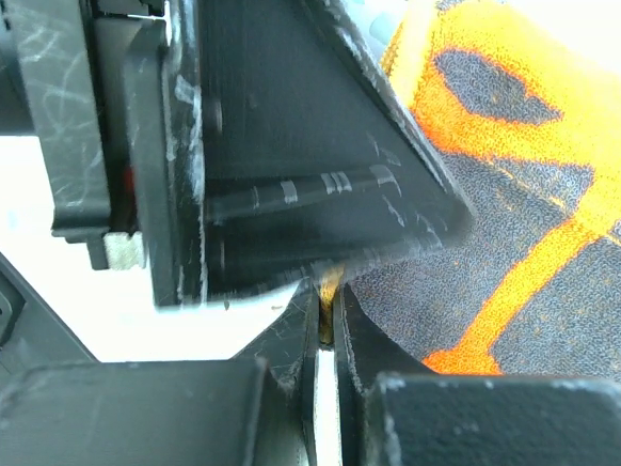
How far into the scene is the spot at <27, 157>, counting from the camera?
=> 0.27 m
The spot at <159, 294> — depth?
=> 0.09 m
Compute the depth of the spot at <85, 13> in camera coordinates.
=> 0.07 m
Which sits in front relative to the camera, the spot at <554, 357> or the spot at <81, 252>?
=> The spot at <554, 357>
